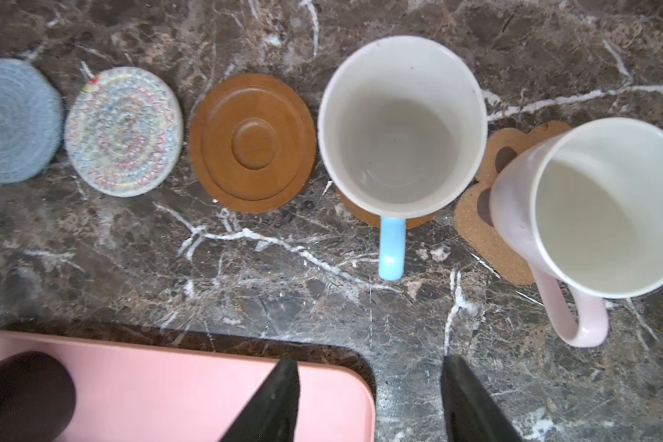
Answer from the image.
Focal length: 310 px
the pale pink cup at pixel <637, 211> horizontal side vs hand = Right.
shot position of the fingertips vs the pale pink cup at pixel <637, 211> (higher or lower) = Lower.
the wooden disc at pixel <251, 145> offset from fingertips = 10 centimeters left, 1 centimeter up, 19 centimeters forward.
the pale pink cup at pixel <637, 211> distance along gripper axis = 8 centimeters.
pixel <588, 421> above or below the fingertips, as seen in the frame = Below.
